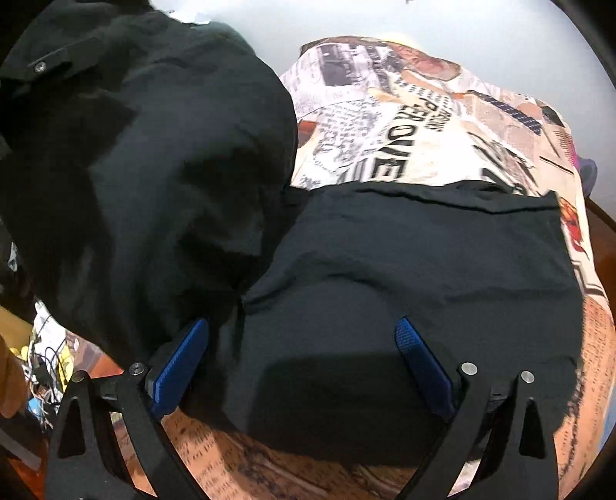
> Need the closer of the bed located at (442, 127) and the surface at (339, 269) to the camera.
surface at (339, 269)
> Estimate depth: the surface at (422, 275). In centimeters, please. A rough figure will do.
12
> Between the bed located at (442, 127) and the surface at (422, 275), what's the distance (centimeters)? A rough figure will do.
22
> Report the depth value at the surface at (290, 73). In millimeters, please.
378
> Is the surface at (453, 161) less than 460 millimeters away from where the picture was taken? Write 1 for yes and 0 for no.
1
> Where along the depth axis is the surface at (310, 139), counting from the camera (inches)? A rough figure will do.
14
